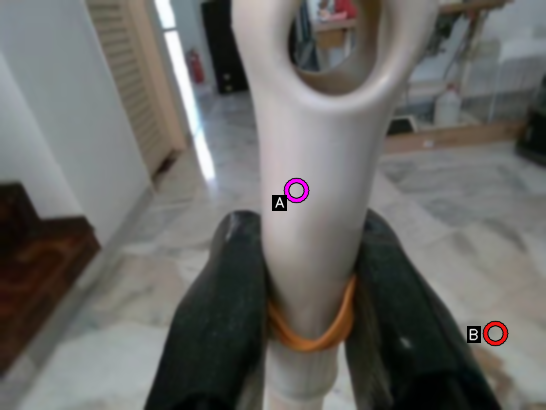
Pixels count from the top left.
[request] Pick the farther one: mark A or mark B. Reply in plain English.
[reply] For mark A versus mark B, the deeper object is mark B.
